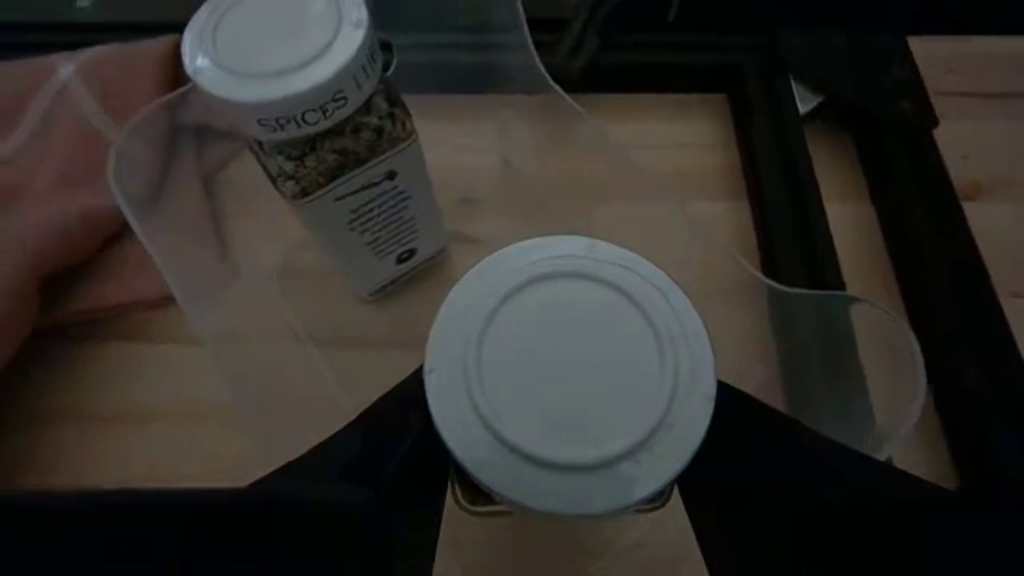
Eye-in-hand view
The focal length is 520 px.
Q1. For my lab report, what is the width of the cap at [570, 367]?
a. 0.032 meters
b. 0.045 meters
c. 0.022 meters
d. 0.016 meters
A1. b

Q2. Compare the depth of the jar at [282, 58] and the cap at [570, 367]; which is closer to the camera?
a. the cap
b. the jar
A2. a

